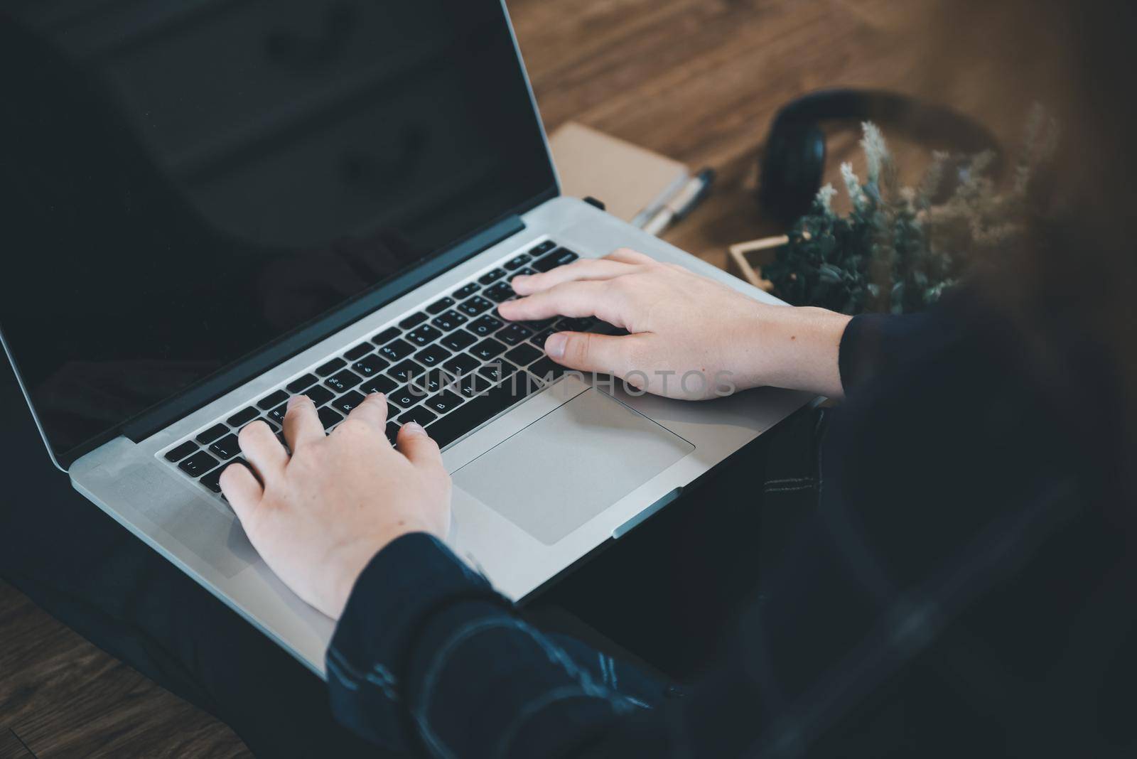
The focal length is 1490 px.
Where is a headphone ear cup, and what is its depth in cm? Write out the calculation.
Pixel: (791, 170)
Endpoints: (780, 220), (803, 124)
Apparent span = √((803 − 780)² + (220 − 124)²) = 99 px
Physical span ≈ 7.0 cm
Depth = focal length × physical span ÷ apparent span = 1490 × 7.0 ÷ 99 = 105.4 cm
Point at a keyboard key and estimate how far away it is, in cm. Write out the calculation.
Pixel: (477, 411)
Endpoints: (431, 436), (530, 383)
Apparent span = √((530 − 431)² + (436 − 383)²) = 112 px
Physical span ≈ 6.4 cm
Depth = focal length × physical span ÷ apparent span = 1490 × 6.4 ÷ 112 = 85.1 cm
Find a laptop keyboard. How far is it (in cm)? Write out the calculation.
Pixel: (416, 369)
Endpoints: (170, 461), (600, 322)
Apparent span = √((600 − 170)² + (461 − 322)²) = 452 px
Physical span ≈ 26.5 cm
Depth = focal length × physical span ÷ apparent span = 1490 × 26.5 ÷ 452 = 87.4 cm
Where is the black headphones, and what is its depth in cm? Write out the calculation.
Pixel: (809, 140)
Endpoints: (761, 163), (983, 126)
Apparent span = √((983 − 761)² + (163 − 126)²) = 225 px
Physical span ≈ 16.0 cm
Depth = focal length × physical span ÷ apparent span = 1490 × 16.0 ÷ 225 = 106.0 cm
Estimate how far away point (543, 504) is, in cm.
79.8
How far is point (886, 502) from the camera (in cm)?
60.0
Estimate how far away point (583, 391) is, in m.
0.87
